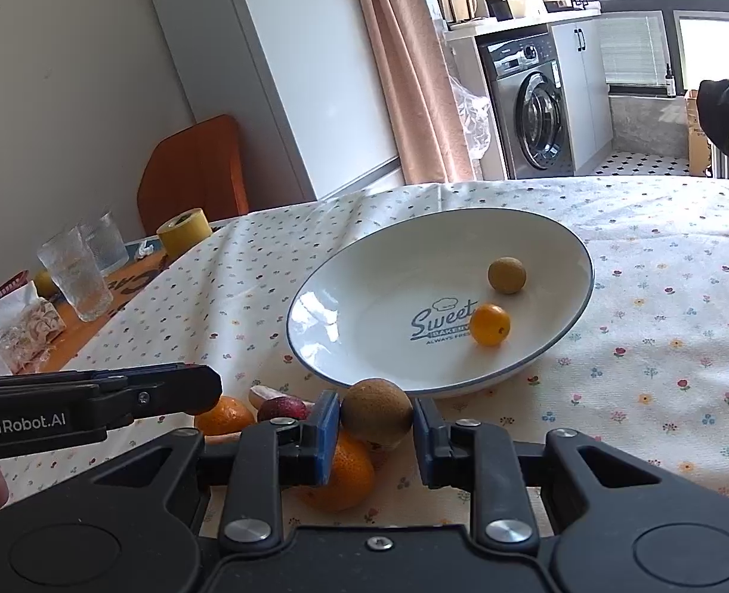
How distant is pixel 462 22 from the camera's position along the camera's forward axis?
1.48 metres

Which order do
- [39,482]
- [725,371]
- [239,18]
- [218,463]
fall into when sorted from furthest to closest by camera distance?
[239,18] > [39,482] > [725,371] > [218,463]

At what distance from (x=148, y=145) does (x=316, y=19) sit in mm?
698

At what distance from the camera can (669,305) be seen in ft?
0.80

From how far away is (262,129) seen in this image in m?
1.11

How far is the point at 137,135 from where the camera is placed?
1.26 meters

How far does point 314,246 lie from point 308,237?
0.103 feet

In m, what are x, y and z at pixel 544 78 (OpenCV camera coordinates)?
(0.793, -0.971, 1.694)

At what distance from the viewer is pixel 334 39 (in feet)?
3.47

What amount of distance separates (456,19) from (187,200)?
3.969 ft

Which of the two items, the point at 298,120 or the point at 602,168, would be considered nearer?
the point at 298,120

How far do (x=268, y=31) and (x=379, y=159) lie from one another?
0.49 metres

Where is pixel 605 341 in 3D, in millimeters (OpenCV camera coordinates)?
(147, 27, 243)

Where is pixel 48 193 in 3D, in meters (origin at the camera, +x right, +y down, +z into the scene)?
(-0.980, -0.314, 1.093)

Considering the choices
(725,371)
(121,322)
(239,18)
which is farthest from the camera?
(239,18)

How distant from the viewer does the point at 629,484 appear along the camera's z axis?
67 millimetres

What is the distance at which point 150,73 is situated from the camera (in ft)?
4.01

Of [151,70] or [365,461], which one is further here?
[151,70]

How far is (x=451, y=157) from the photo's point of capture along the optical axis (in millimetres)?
1333

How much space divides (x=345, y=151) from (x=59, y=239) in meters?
0.82

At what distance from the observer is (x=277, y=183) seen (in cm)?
118.3

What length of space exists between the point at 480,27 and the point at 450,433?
1.68 metres

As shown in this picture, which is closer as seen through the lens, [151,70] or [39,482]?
[39,482]
